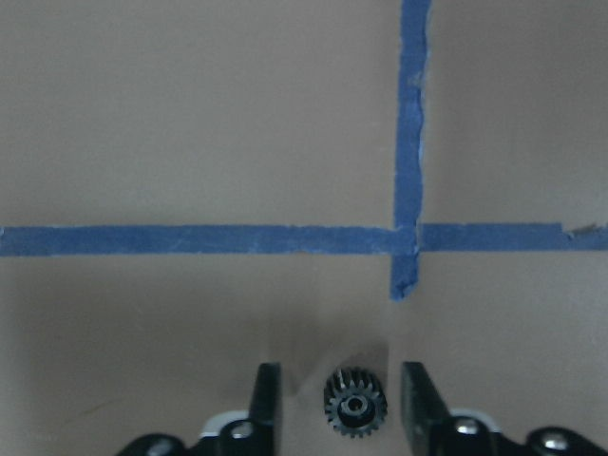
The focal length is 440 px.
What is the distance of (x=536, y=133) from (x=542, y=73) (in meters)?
0.019

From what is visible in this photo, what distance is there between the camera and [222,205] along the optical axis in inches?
5.84

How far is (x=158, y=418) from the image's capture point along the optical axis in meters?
0.161

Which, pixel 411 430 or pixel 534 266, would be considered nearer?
pixel 411 430

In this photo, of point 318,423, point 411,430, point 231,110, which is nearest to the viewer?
point 411,430

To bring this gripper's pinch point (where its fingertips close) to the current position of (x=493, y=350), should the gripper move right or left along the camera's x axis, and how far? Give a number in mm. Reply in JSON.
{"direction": "right", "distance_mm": 56}

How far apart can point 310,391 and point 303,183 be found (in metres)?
0.076

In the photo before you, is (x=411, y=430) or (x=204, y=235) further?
(x=204, y=235)

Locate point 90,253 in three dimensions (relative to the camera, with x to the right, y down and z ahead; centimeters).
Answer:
(-7.4, 0.9, 14.9)

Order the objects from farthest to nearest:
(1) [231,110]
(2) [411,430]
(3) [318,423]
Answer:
(3) [318,423]
(1) [231,110]
(2) [411,430]

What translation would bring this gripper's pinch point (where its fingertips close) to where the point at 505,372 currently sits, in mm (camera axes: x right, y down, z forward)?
(61, -4, 2)

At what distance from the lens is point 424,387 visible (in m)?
0.138

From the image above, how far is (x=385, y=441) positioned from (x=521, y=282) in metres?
0.077

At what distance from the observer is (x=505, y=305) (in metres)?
0.158

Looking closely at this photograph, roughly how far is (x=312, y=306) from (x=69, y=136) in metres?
0.098

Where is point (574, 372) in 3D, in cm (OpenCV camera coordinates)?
(9.9, 5.5, 16.4)

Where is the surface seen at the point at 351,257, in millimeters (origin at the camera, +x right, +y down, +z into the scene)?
(15, 11, 153)

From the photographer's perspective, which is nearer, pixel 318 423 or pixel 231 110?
pixel 231 110

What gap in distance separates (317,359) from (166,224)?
7.1 cm

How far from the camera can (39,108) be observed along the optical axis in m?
0.141

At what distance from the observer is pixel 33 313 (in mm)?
152

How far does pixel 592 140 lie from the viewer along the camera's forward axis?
149mm

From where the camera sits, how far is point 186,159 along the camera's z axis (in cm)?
14.5

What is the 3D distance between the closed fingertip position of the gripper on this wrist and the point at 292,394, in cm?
1.8

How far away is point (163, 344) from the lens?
156 mm

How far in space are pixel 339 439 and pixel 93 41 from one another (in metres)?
0.162
